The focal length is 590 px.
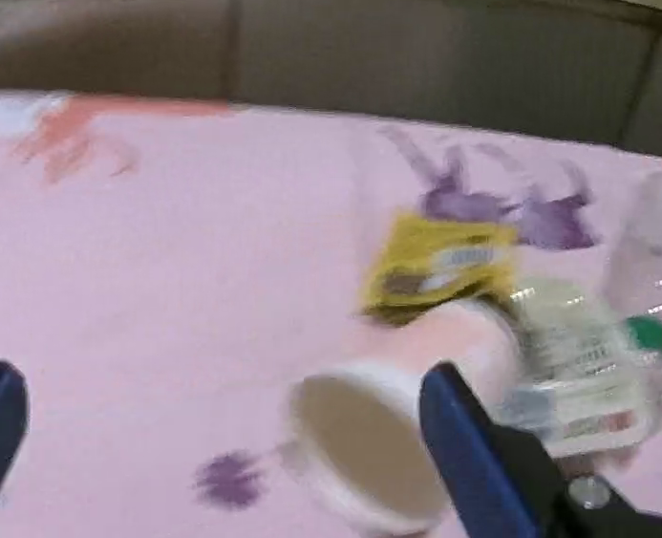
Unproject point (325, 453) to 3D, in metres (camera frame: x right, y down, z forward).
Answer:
(-0.001, 0.073, 0.228)

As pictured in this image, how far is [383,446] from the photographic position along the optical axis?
0.200m

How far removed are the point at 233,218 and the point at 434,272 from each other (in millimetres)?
118

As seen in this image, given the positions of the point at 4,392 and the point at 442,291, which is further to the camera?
the point at 442,291

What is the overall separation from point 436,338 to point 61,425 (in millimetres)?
154

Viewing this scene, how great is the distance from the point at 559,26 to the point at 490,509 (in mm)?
803

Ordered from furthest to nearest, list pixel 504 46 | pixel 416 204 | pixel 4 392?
pixel 504 46
pixel 416 204
pixel 4 392

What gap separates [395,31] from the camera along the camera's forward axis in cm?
62.7

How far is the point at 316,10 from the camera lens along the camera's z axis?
1.866ft

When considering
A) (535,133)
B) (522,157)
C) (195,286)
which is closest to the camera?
(195,286)

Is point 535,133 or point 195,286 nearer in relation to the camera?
point 195,286

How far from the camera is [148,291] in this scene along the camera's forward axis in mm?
284

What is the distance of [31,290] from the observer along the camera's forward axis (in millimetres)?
267

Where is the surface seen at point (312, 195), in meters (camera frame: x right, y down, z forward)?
(-0.011, -0.046, 0.368)

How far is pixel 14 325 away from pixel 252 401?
11.9cm

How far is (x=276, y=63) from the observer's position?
0.590 m

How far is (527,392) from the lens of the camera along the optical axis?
0.255 metres

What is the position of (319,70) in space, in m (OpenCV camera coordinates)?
(-0.008, -0.215, 0.619)

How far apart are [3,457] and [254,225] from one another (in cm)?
25.4

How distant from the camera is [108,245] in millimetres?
303

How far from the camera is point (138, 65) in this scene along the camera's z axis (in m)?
0.522

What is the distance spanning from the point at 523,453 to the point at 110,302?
23.1 cm

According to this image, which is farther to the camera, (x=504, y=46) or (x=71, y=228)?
(x=504, y=46)
